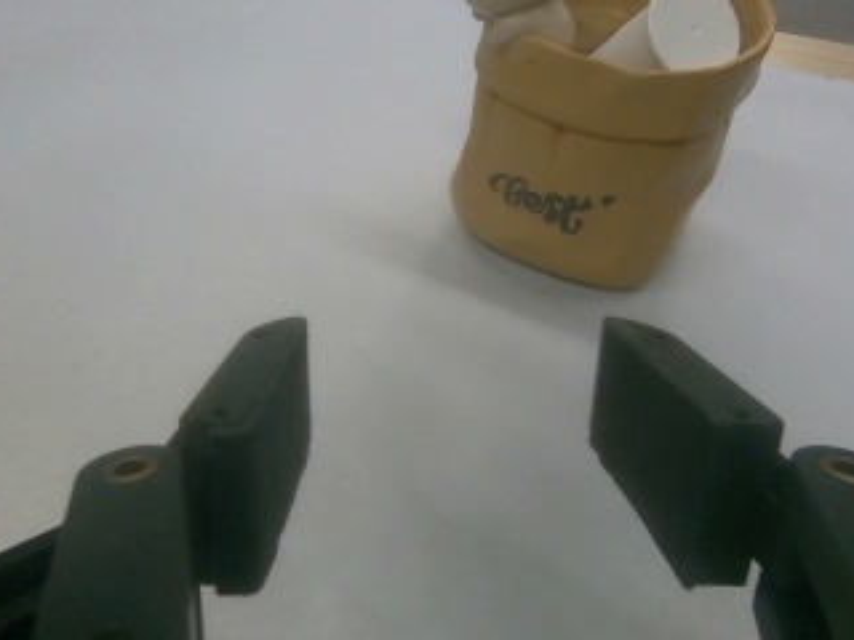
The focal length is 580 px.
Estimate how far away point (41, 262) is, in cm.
22.1
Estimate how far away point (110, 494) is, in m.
0.062
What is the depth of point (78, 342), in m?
0.193
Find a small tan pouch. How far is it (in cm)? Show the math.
Position in the image: (604, 161)
Opposite edges: (473, 102), (719, 151)
Size in pixels = sqrt((719 - 473)**2 + (151 - 102)**2) = 251 px
True size ~ 7.1 cm
Depth = focal length * true size / size in pixels = 580 * 7.1 / 251 = 16.4 cm
